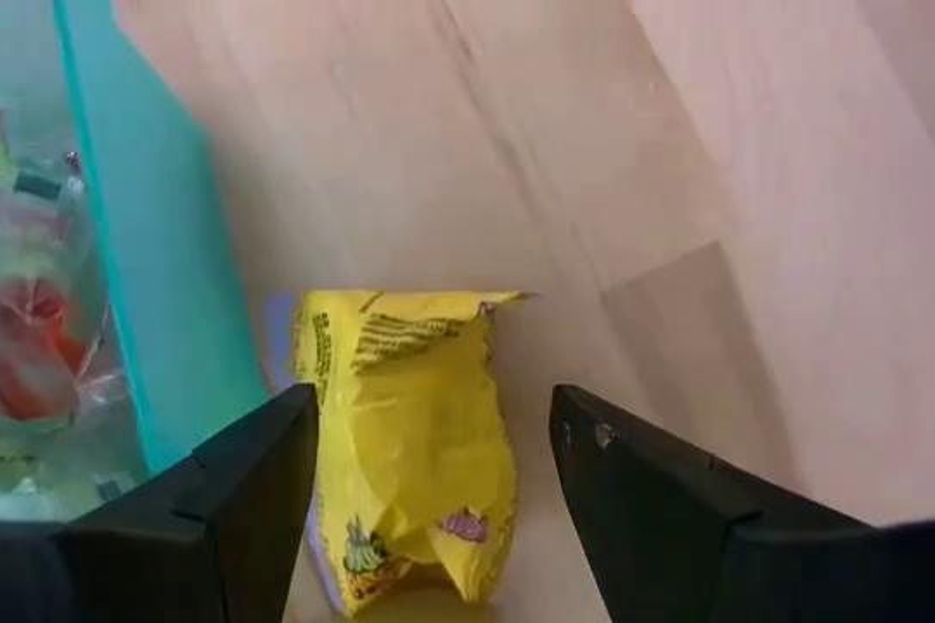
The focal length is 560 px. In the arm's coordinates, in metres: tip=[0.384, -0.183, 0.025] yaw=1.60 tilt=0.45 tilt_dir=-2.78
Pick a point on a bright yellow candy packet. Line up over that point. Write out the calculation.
Bright yellow candy packet: at (404, 440)
Going straight down, the gripper lands at: (444, 409)
Error right in the picture ~ -0.008 m
Error up in the picture ~ -0.006 m
Picture right, in the arm's axes = (cos(yaw), sin(yaw)) = (cos(1.60), sin(1.60)) = (-0.029, 1.000)
Picture up, in the arm's axes = (-sin(yaw), cos(yaw)) = (-1.000, -0.029)
Move = error right * picture right + error up * picture up = -0.008 * (-0.029, 1.000) + (-0.006) * (-1.000, -0.029) = (0.006, -0.008) m
New position = tip + move = (0.384, -0.183) + (0.006, -0.008) = (0.390, -0.191) m
Length of the move = sqrt(0.006**2 + (-0.008)**2) = 0.010 m
Lined up already (within 0.02 m)? 0.010 < 0.02, so yes
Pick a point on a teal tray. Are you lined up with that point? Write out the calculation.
Teal tray: at (161, 312)
Going straight down, the gripper lands at: (444, 409)
Error right in the picture ~ -0.049 m
Error up in the picture ~ 0.019 m
Picture right, in the arm's axes = (cos(yaw), sin(yaw)) = (cos(1.60), sin(1.60)) = (-0.029, 1.000)
Picture up, in the arm's axes = (-sin(yaw), cos(yaw)) = (-1.000, -0.029)
Move = error right * picture right + error up * picture up = -0.049 * (-0.029, 1.000) + 0.019 * (-1.000, -0.029) = (-0.018, -0.050) m
New position = tip + move = (0.384, -0.183) + (-0.018, -0.050) = (0.366, -0.233) m
Length of the move = sqrt((-0.018)**2 + (-0.050)**2) = 0.053 m
Lined up (within 0.02 m)? 0.053 >= 0.02, so no
